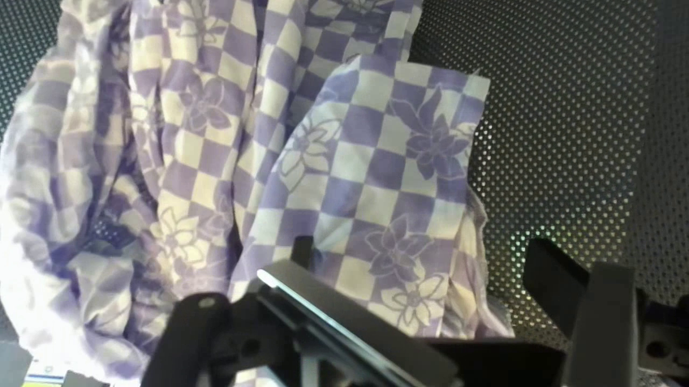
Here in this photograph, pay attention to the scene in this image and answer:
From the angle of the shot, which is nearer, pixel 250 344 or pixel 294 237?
pixel 250 344

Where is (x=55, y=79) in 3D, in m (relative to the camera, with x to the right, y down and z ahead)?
(-0.143, -0.057, 0.195)

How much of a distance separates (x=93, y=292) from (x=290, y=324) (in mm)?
125

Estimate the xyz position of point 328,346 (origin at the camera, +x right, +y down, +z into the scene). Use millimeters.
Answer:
(-4, 34, 88)

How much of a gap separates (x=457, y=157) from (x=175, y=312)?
11.8 centimetres

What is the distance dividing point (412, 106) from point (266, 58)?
0.07 metres

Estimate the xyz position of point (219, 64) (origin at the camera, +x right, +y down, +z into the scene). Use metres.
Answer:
(-0.060, -0.062, 0.188)

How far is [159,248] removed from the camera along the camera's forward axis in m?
0.20

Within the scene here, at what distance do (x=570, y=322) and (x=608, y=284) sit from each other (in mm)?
27

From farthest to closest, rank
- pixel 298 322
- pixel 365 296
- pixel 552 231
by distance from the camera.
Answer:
pixel 552 231, pixel 365 296, pixel 298 322

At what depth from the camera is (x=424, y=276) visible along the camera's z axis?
161mm

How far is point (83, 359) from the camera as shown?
0.564 ft

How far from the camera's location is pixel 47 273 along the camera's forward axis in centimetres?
16.6

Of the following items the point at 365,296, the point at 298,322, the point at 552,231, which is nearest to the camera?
the point at 298,322

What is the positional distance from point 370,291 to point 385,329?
0.07m

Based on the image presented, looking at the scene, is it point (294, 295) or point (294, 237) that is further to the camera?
point (294, 237)

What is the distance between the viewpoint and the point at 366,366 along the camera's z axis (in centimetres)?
7.9

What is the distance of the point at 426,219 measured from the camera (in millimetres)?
163

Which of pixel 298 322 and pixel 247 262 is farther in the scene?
pixel 247 262

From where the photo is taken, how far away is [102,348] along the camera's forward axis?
174 millimetres

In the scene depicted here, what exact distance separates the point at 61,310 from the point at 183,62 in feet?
0.40

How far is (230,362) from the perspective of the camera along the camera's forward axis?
0.351ft

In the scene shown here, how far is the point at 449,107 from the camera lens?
16.1 centimetres
